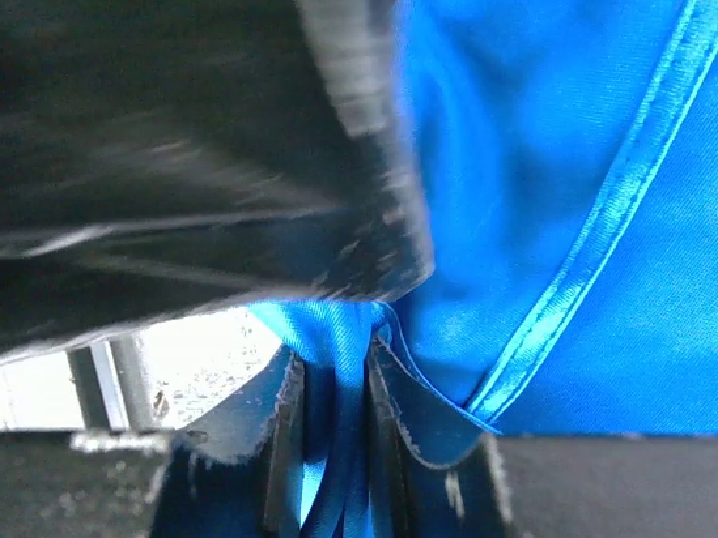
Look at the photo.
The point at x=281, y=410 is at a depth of 3in.
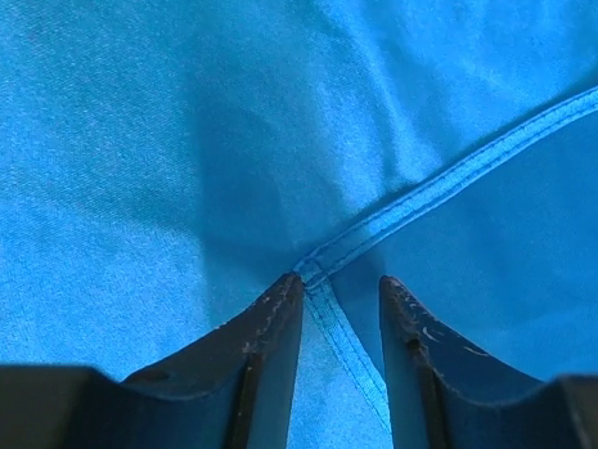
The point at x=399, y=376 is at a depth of 4in.
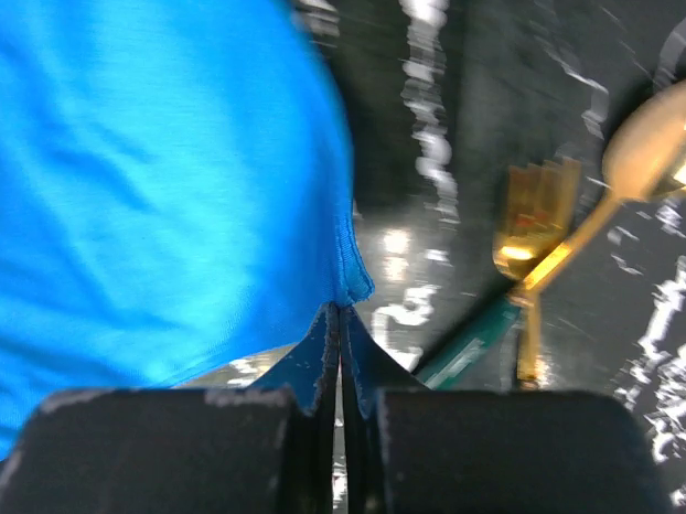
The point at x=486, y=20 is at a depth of 5in.
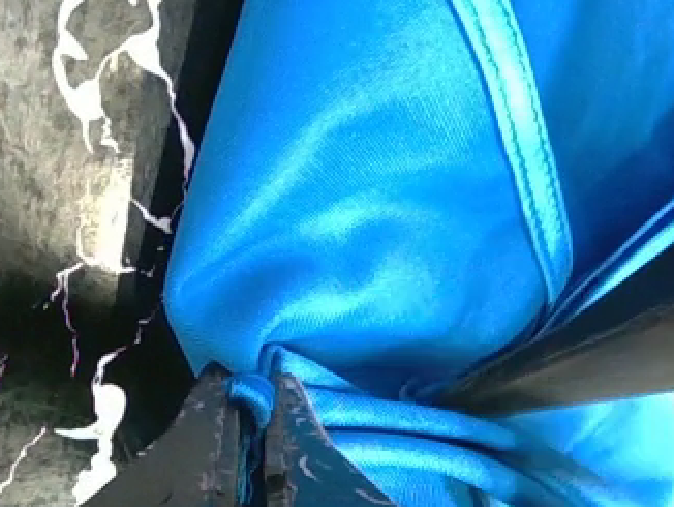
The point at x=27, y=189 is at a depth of 5in.
